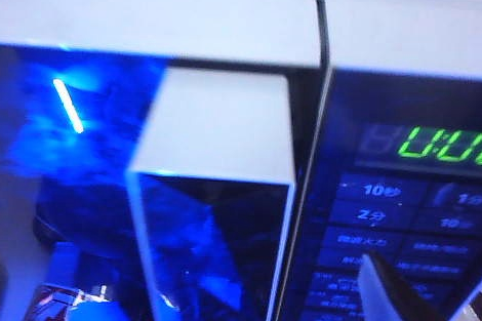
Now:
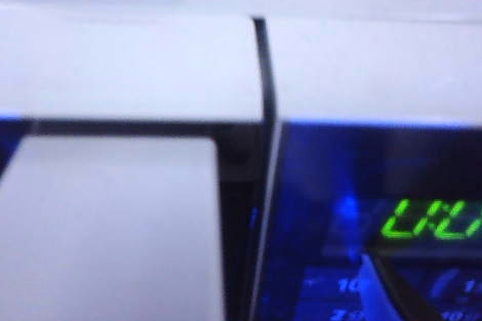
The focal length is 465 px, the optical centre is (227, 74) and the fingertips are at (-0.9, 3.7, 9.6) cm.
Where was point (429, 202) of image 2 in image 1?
[434, 131]
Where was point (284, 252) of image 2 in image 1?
[327, 161]
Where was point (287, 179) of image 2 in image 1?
[333, 108]
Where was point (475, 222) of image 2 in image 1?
[467, 149]
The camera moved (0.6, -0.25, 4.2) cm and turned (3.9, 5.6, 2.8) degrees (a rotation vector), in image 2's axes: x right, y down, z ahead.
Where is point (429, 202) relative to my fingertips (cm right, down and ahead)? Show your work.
In image 1: (434, 131)
Lens distortion: small
Corrected for the turn = (434, 131) rotated by (-3.9, -5.6, -2.8) degrees = (387, 152)
Disparity in y = 152 - 202 = -50 px
Pixels from centre = 152 - 74 = 78 px
Depth = (focal length × move down - pixels from centre × move ahead) / disparity = (465 × (-0.25) - 78 × 4.2) / (-50) = (-116.25 - 327.6) / (-50) = -443.85 / (-50) = 8.9 cm
Right of the camera = (x - centre x) × depth / focal length = (429 - 227) × 8.9 / 465 = 3.9 cm
Down from the camera = (y - centre y) × depth / focal length = (202 - 74) × 8.9 / 465 = 2.4 cm
From the fingertips = (right, down, depth) - fingertips = (3.9, 2.4, 8.9) - (-0.9, 3.7, 9.6) = (4.8, -1.3, -0.7) cm
Would the fingertips close on that exact spot? maybe
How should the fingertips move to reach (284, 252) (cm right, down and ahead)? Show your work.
In image 1: (327, 161)
Lens distortion: small
Corrected for the turn = (327, 161) rotated by (-3.9, -5.6, -2.8) degrees = (286, 189)
Disparity in y = 189 - 252 = -63 px
Pixels from centre = 189 - 74 = 115 px
Depth = (focal length × move down - pixels from centre × move ahead) / disparity = (465 × (-0.25) - 115 × 4.2) / (-63) = (-116.25 - 483) / (-63) = -599.25 / (-63) = 9.5 cm
Right of the camera = (x - centre x) × depth / focal length = (284 - 227) × 9.5 / 465 = 1.2 cm
Down from the camera = (y - centre y) × depth / focal length = (252 - 74) × 9.5 / 465 = 3.6 cm
From the fingertips = (right, down, depth) - fingertips = (1.2, 3.6, 9.5) - (-0.9, 3.7, 9.6) = (2.1, -0.1, -0.1) cm
Would the fingertips close on that exact spot? maybe
